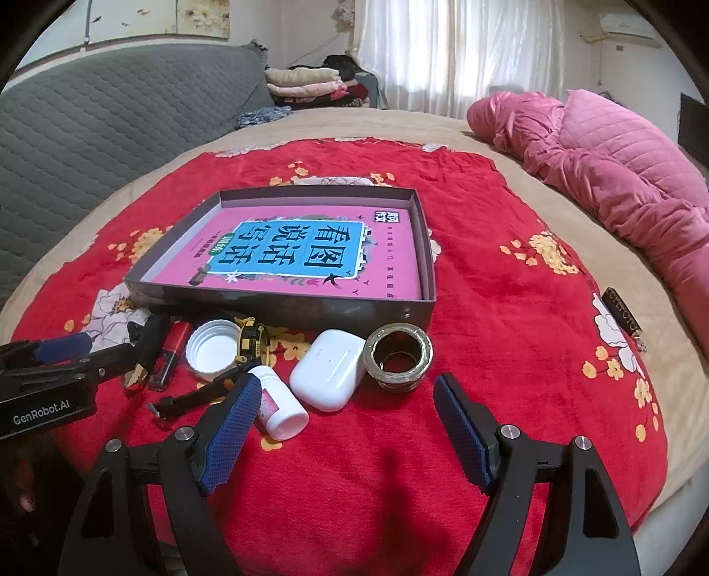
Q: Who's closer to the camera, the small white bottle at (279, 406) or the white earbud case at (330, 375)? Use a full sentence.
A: Comparing the small white bottle at (279, 406) with the white earbud case at (330, 375), the nearer to the camera is the small white bottle.
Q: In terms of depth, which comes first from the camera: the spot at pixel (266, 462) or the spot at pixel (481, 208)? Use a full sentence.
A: Of the spot at pixel (266, 462) and the spot at pixel (481, 208), nearest the camera position is the spot at pixel (266, 462).
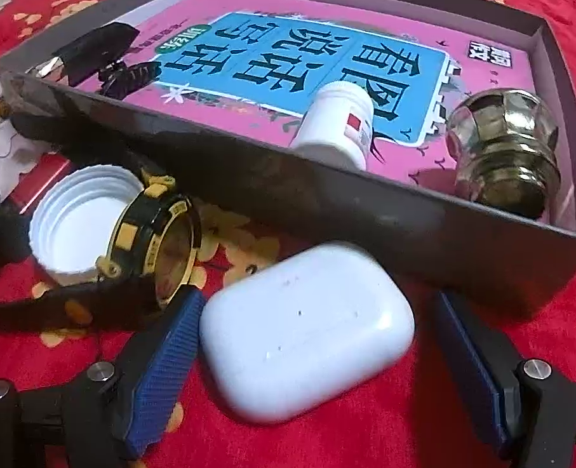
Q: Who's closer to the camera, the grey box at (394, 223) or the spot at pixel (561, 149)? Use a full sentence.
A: Comparing the grey box at (394, 223) with the spot at pixel (561, 149), the nearer to the camera is the grey box at (394, 223).
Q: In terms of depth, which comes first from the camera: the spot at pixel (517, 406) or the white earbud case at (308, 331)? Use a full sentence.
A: Of the spot at pixel (517, 406) and the white earbud case at (308, 331), nearest the camera position is the spot at pixel (517, 406).
